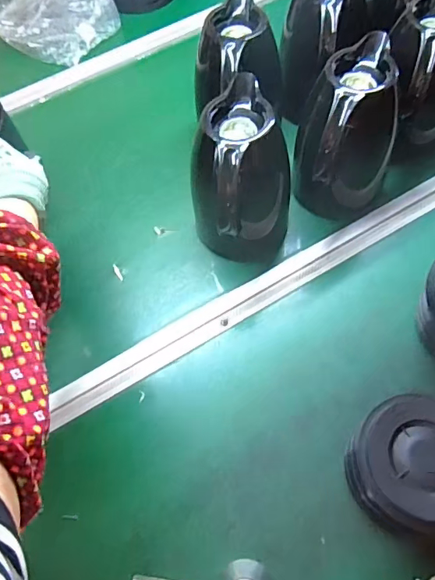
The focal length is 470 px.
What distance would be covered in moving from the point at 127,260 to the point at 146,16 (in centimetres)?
63.9

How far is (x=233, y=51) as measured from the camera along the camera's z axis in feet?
1.777

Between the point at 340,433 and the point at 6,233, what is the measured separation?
39.9 centimetres

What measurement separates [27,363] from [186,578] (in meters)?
0.305

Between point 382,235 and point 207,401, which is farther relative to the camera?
point 382,235

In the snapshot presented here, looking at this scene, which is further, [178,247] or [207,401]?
[178,247]

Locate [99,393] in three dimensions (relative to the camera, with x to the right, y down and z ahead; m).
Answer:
(-0.142, 0.124, 0.567)

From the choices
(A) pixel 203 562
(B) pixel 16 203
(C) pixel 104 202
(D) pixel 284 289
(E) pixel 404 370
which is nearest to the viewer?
(B) pixel 16 203

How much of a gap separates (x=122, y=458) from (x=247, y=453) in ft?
0.463

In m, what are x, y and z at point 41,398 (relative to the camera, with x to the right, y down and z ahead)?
(-0.120, 0.074, 0.323)

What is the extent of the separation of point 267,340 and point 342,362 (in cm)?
9.4

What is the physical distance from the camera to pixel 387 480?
1.471 ft

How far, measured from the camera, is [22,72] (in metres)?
0.979

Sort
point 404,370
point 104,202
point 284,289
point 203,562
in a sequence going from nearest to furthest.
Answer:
point 203,562 < point 404,370 < point 284,289 < point 104,202

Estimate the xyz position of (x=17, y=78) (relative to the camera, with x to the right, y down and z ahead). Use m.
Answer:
(-0.424, -0.449, 0.970)

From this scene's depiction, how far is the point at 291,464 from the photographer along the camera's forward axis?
518mm

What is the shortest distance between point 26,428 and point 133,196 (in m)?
0.467

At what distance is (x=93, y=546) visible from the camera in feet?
1.628

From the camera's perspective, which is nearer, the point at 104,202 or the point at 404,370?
the point at 404,370

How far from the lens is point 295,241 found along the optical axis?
782mm

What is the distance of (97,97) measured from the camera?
87.3 centimetres

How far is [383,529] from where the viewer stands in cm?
48.3

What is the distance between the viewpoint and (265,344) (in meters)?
0.583
